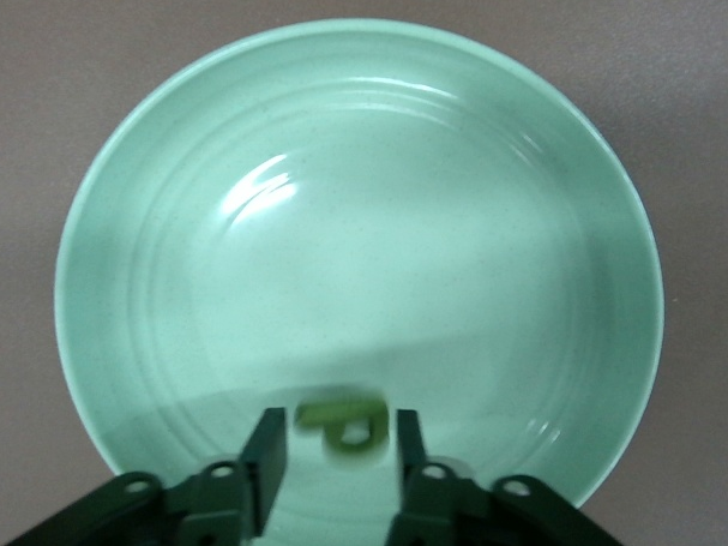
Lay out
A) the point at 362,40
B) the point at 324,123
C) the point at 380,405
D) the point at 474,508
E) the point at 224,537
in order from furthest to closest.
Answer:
the point at 380,405
the point at 324,123
the point at 362,40
the point at 474,508
the point at 224,537

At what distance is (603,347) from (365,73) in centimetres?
12.2

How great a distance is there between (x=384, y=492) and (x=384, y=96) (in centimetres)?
15.2

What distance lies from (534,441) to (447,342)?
51 mm

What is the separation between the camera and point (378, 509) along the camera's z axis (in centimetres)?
18.9

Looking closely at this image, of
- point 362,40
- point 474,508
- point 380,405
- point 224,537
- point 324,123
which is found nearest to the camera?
point 224,537

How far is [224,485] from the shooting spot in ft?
0.365

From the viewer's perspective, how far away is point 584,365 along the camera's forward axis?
0.167 metres

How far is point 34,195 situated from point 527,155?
176 mm

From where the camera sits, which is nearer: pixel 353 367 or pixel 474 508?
pixel 474 508

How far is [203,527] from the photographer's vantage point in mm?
89

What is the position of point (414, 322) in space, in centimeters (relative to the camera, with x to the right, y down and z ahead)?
(1.9, 1.8, 17.4)

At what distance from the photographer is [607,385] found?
0.529 ft

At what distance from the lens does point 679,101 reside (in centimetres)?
15.9

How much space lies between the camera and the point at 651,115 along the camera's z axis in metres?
0.160

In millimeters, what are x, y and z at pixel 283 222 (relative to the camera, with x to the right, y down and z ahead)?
(-29, -18, 167)

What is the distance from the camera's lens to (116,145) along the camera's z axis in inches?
5.51

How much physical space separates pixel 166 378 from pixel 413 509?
12.0cm

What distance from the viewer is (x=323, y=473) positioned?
18.9cm

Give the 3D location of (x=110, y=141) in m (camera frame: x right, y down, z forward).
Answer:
(-0.075, -0.039, 0.138)

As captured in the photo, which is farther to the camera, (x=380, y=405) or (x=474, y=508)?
(x=380, y=405)

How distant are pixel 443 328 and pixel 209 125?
108mm

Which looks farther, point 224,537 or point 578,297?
point 578,297
